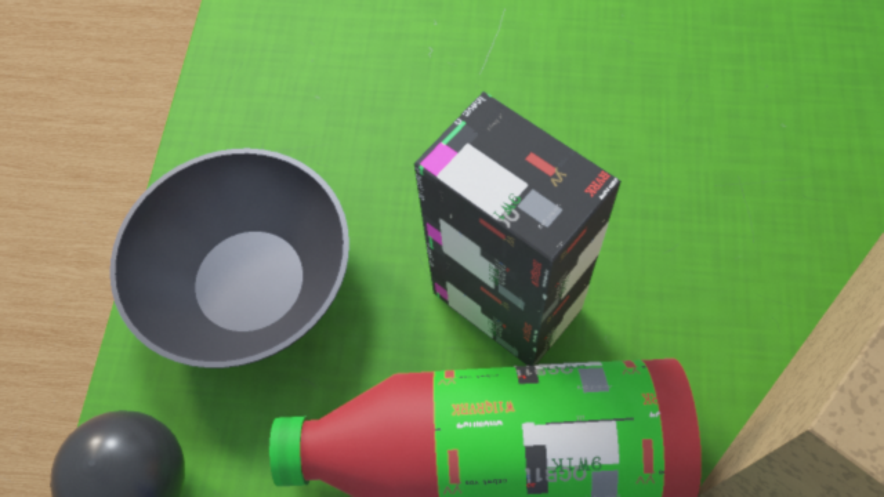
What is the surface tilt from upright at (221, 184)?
36°
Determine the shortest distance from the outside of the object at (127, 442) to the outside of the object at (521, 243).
0.141 m
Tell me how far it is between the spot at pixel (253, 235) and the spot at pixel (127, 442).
0.134 m
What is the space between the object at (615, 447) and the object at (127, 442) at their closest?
0.044 m
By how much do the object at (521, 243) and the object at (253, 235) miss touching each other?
0.039 m
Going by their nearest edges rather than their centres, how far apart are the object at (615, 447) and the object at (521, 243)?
0.009 m
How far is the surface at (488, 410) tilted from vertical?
79°
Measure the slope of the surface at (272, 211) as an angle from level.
44°
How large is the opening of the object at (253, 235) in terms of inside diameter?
0.112 m
